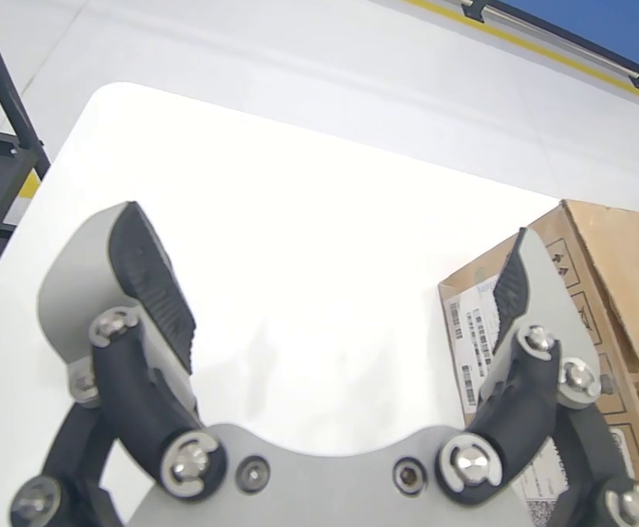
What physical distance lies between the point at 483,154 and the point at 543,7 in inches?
54.81

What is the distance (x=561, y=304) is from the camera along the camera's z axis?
96 millimetres

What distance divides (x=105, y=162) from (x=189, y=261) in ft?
0.402

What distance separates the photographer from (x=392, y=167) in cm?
43.0

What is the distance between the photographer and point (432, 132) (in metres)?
1.449

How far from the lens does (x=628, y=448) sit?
0.197 meters

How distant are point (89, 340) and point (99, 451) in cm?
2.4

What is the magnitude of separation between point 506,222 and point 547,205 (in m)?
0.094

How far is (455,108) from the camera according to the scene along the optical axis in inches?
61.57

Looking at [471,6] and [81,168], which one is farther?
[471,6]

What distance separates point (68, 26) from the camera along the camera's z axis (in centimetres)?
111.6

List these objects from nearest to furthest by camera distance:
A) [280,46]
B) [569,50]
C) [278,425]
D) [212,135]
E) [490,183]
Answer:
[278,425], [212,135], [490,183], [280,46], [569,50]

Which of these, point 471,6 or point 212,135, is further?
point 471,6

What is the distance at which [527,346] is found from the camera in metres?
0.087

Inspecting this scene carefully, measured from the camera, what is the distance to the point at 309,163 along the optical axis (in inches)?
15.60

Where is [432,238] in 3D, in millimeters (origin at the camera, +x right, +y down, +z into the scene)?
(126, -28, 409)

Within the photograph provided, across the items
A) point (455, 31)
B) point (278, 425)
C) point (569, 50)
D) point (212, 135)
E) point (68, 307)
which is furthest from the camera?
point (569, 50)

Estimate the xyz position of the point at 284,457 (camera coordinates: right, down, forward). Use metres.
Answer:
(-0.006, 0.031, 0.064)

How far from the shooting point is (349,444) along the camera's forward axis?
307 mm

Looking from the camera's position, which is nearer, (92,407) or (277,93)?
(92,407)

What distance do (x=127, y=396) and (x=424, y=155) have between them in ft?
4.715

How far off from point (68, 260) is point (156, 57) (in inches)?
54.50

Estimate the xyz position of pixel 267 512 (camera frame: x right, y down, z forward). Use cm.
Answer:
(-0.8, 3.7, 6.0)
